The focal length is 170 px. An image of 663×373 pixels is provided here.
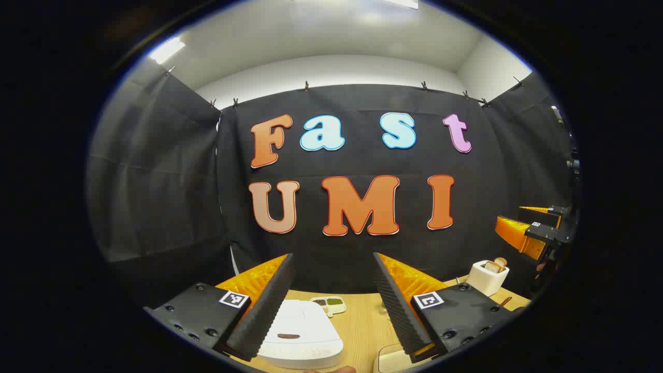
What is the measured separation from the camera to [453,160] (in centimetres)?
64.0

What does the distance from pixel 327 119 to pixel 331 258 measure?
2.654 feet

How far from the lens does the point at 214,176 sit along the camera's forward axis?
0.888 metres

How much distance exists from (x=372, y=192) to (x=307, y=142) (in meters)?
0.441

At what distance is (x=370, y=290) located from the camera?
687mm

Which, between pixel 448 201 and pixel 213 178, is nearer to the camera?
pixel 448 201

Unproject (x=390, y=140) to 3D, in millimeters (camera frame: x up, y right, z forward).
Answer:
(262, 281, 734)

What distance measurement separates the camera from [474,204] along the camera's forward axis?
1.871 feet

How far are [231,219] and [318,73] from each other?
1314 millimetres

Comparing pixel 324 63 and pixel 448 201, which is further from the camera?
pixel 324 63

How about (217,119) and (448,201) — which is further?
(217,119)

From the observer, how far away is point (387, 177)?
70.0 cm

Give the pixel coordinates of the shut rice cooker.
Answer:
(300, 334)

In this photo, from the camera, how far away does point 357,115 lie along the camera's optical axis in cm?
78.8

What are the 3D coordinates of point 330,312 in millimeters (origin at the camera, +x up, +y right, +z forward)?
(-588, -5, 511)

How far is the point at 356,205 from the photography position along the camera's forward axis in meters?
0.724

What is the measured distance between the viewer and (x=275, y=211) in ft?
2.784

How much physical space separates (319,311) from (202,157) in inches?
43.15
